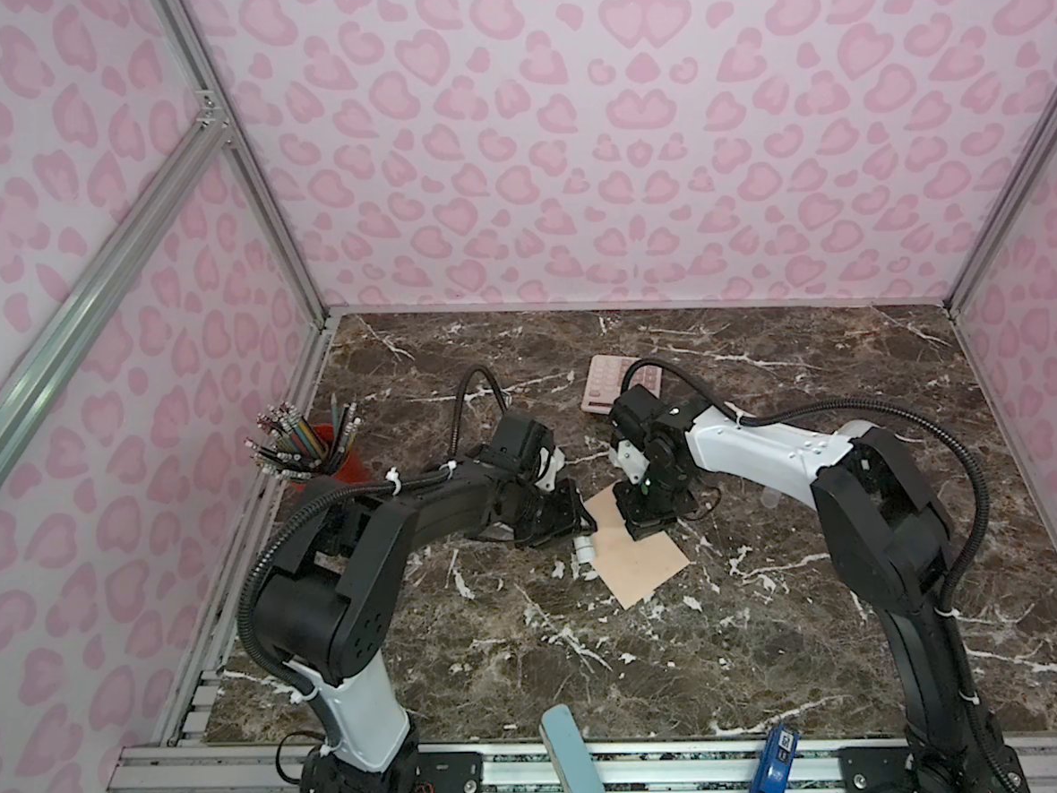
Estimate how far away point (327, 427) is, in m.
0.92
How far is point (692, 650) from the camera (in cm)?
84.8
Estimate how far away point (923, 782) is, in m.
0.67
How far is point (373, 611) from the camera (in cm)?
49.3
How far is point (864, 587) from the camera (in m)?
0.57
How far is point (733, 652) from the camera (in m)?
0.84
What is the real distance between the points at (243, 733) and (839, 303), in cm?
112.8
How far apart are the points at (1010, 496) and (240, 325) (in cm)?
119.0
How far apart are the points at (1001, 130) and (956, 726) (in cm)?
83.2
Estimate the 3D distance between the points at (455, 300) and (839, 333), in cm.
70.7
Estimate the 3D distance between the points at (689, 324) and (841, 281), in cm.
30.0
